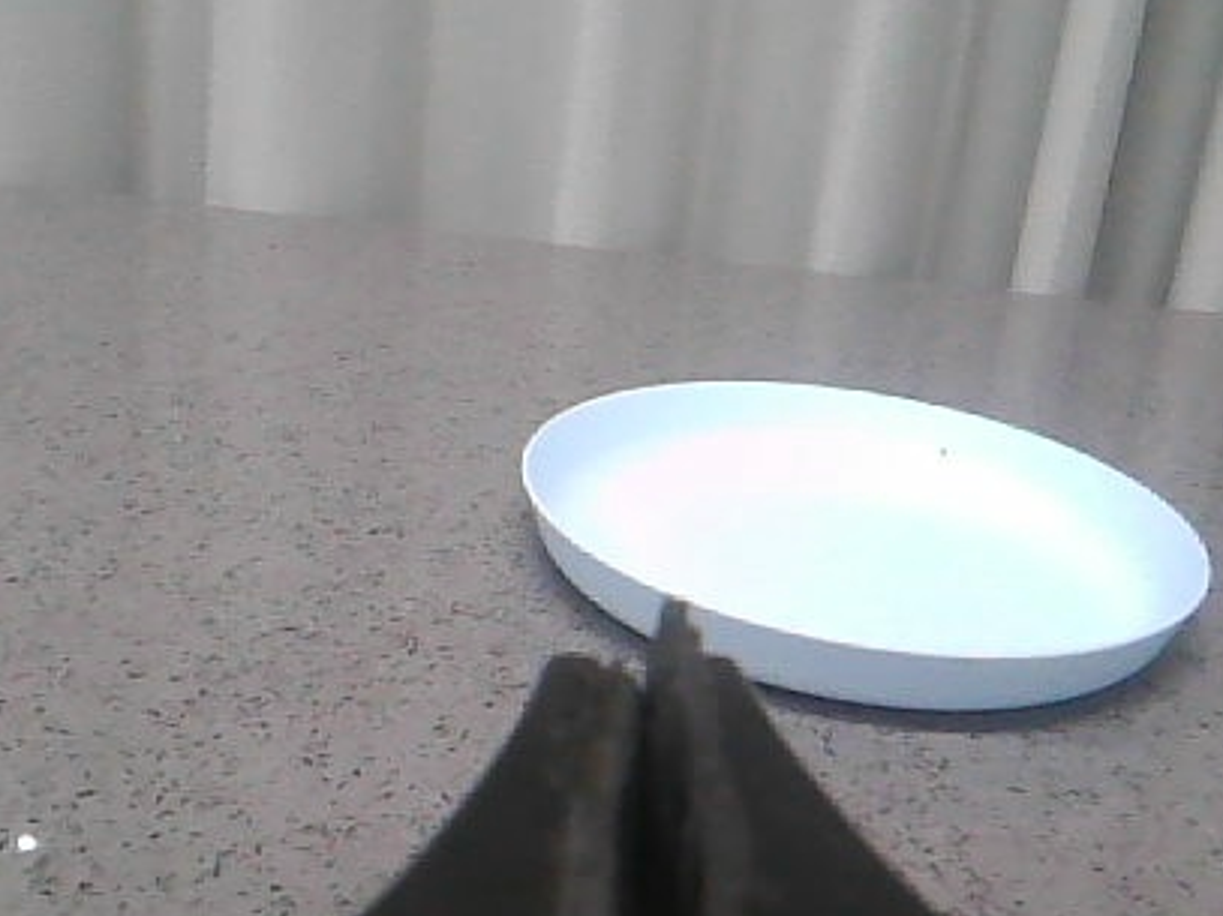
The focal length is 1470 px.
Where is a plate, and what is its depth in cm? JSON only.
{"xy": [863, 545], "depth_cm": 42.2}
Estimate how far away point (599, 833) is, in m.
0.089
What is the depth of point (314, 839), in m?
0.266
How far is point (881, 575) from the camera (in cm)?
40.5
